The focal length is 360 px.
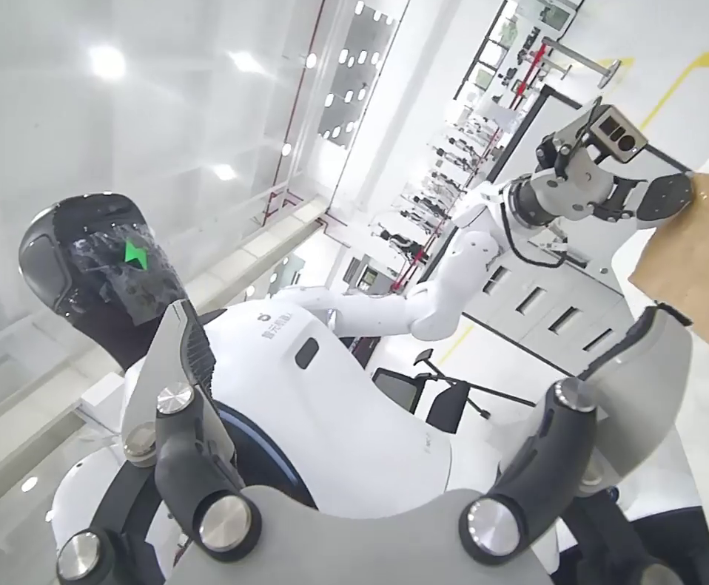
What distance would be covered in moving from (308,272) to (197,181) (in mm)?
2447

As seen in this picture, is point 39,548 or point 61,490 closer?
point 61,490

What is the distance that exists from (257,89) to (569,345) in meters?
4.84

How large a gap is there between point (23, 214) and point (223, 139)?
87.66 inches

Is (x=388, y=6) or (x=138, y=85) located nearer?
(x=138, y=85)

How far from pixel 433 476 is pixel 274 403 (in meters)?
0.24

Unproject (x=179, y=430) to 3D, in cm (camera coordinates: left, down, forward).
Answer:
(3.7, 2.9, 8.0)

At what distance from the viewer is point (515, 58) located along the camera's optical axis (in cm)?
446.3

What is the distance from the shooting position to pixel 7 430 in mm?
3296

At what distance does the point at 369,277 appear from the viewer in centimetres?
592.0

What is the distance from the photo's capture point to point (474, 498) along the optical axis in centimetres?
6.6

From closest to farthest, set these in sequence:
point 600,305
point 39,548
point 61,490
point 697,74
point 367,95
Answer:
point 61,490, point 600,305, point 697,74, point 39,548, point 367,95

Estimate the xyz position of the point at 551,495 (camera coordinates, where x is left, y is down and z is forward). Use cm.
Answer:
(-3.5, 3.7, 6.7)

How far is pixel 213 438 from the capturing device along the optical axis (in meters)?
0.08

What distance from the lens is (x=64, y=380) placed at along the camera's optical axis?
11.985 ft

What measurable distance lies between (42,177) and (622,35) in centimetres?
521.3

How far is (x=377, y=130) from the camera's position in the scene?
18.165 feet

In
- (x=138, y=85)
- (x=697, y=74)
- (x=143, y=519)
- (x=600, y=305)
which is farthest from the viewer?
(x=138, y=85)

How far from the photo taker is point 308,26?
4.64 metres

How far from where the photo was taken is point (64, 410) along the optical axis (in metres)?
3.48

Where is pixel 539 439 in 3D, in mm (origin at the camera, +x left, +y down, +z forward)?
(-38, 31, 76)

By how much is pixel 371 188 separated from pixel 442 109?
1675 mm

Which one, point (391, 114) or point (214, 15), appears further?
point (391, 114)
